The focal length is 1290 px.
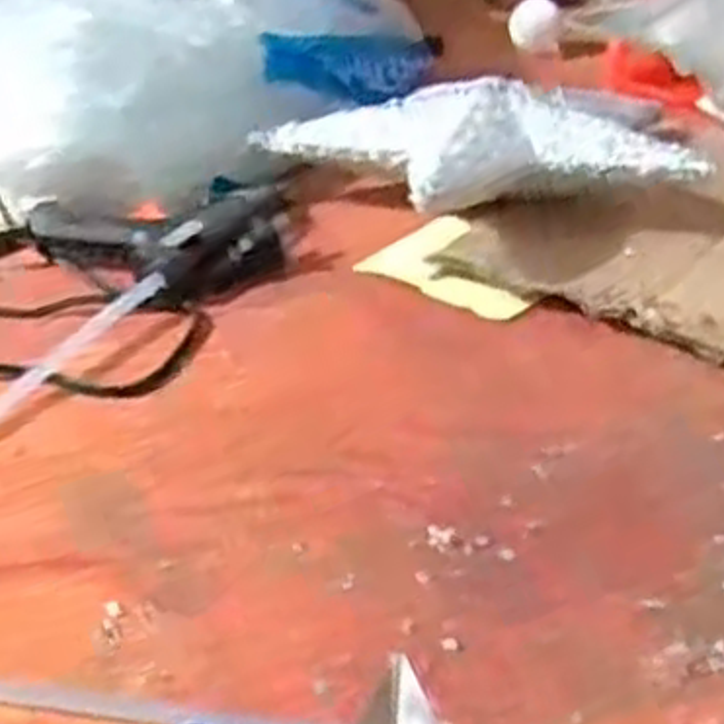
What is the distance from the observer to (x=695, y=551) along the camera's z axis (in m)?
0.494

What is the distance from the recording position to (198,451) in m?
0.551

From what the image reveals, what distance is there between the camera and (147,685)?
444 millimetres

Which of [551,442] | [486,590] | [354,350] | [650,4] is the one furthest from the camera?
[650,4]

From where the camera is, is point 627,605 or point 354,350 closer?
point 627,605

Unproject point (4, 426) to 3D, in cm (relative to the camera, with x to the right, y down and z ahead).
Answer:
(-16.0, 2.9, 57.8)

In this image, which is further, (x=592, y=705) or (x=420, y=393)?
(x=420, y=393)

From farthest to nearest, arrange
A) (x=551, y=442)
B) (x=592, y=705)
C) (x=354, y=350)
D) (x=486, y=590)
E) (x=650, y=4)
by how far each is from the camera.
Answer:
(x=650, y=4) > (x=354, y=350) > (x=551, y=442) > (x=486, y=590) > (x=592, y=705)

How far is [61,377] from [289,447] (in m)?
0.124

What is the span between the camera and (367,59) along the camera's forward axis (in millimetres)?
807

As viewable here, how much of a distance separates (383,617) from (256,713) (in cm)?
6.2

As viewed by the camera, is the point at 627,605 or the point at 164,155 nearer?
the point at 627,605

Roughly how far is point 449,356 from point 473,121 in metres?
0.144

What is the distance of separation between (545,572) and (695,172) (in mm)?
271

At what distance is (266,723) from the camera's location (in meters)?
0.426

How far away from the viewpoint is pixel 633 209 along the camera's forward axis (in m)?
0.680

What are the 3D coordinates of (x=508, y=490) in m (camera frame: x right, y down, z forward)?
(0.060, 0.053, 0.527)

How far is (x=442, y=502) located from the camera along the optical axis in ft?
1.714

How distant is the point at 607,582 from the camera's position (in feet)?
1.589

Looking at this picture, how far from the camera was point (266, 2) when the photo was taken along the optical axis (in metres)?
0.792

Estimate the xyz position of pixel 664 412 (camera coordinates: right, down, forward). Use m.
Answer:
(0.132, 0.022, 0.563)

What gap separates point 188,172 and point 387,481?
10.52 inches

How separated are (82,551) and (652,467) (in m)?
0.236
